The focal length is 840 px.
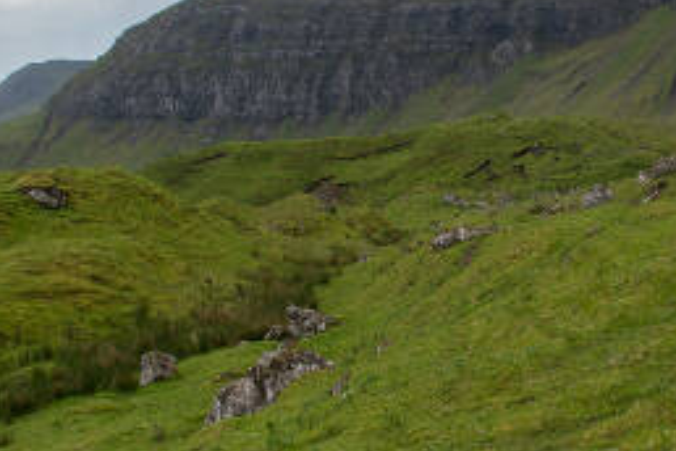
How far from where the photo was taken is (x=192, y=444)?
139 ft

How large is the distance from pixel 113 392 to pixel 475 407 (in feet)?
117

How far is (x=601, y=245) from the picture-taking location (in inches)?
1853

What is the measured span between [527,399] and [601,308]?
27.5ft

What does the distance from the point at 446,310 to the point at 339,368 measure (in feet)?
26.5

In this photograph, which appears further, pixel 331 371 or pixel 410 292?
pixel 410 292

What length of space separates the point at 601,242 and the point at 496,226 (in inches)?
989

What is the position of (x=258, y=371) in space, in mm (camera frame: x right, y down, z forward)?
(-4696, 8771, 50686)

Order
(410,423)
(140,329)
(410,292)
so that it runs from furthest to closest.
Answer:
(140,329) > (410,292) > (410,423)

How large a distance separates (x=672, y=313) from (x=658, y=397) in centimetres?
844

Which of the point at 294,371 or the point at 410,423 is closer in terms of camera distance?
the point at 410,423

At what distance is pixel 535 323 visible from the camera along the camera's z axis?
4054 cm

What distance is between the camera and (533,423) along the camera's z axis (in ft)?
97.4

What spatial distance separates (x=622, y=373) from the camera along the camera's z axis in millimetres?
31375

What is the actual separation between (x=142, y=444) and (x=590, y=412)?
26.4 meters

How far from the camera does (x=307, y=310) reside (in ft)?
233

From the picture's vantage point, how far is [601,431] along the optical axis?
27240 mm

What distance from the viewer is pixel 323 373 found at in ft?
164

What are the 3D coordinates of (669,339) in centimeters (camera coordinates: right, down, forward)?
(1348, 464, 3314)

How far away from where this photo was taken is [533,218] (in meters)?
74.5

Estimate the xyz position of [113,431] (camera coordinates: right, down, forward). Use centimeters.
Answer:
(-1297, 1204, 4977)

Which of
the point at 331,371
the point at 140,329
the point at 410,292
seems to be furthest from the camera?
the point at 140,329
